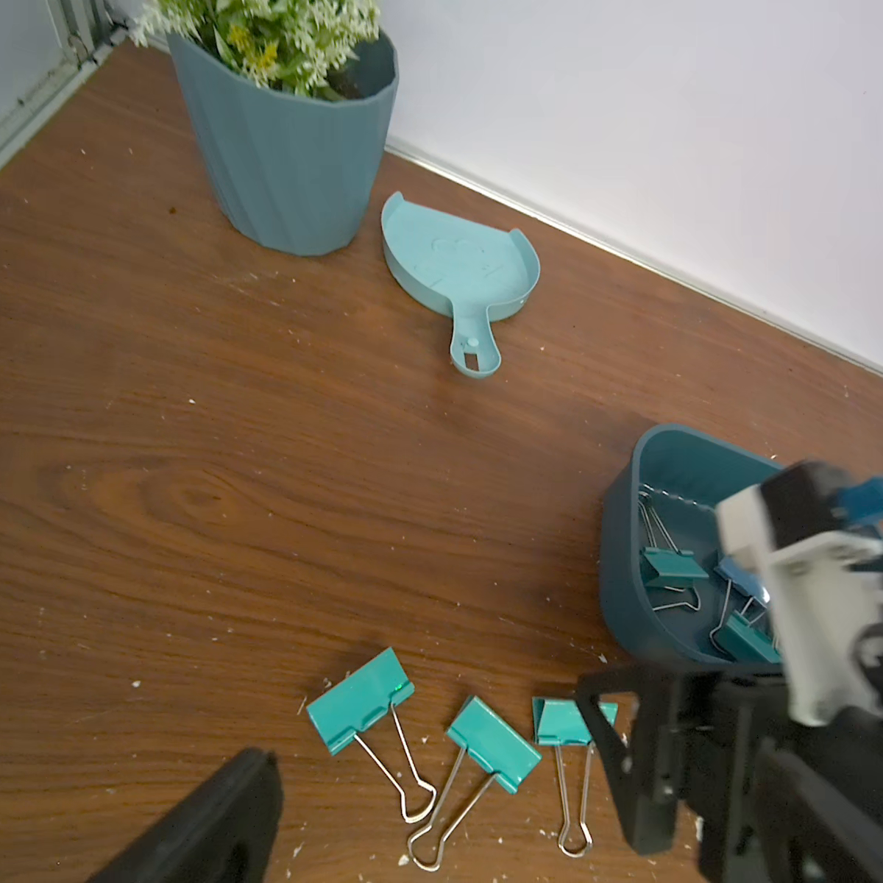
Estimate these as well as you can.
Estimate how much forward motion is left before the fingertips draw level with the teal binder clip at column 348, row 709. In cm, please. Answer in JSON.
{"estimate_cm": 11.8}

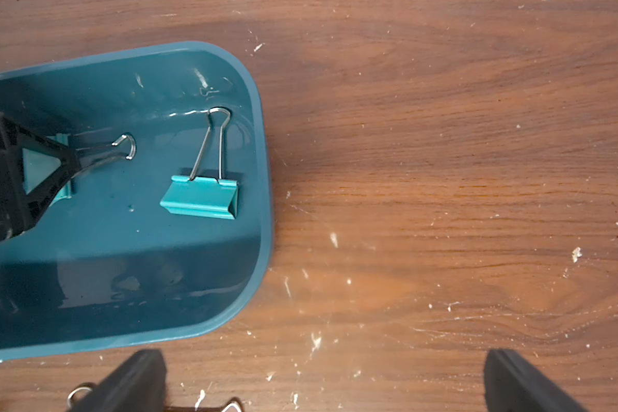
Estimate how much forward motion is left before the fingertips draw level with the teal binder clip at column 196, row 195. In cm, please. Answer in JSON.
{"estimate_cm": 16.1}

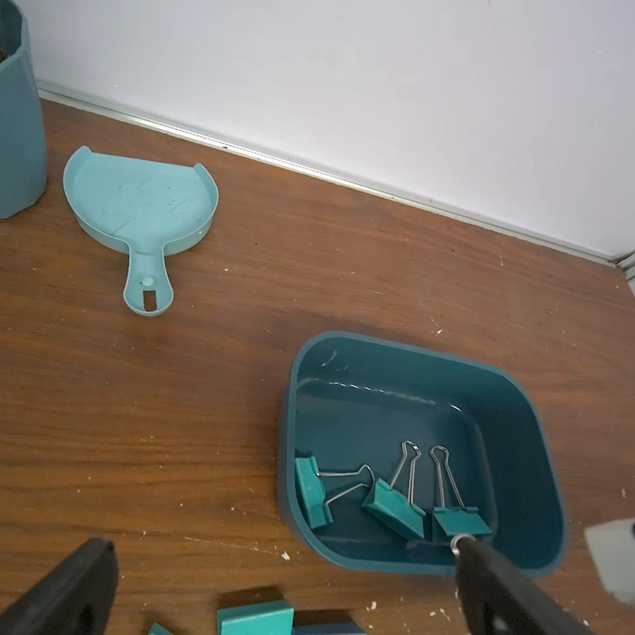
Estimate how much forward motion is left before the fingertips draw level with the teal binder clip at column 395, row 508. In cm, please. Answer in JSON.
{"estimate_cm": 15.0}

